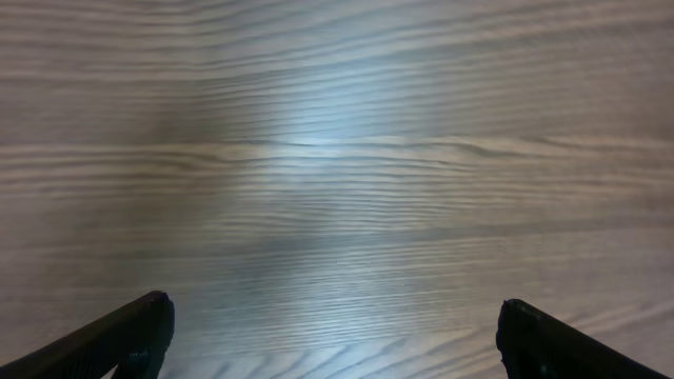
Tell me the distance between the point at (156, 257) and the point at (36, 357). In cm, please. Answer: 19.1
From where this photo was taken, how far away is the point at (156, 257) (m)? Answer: 0.234
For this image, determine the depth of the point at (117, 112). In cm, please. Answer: 21.7
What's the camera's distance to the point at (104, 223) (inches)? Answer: 8.9
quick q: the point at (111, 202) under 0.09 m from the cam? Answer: No
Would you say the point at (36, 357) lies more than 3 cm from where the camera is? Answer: Yes
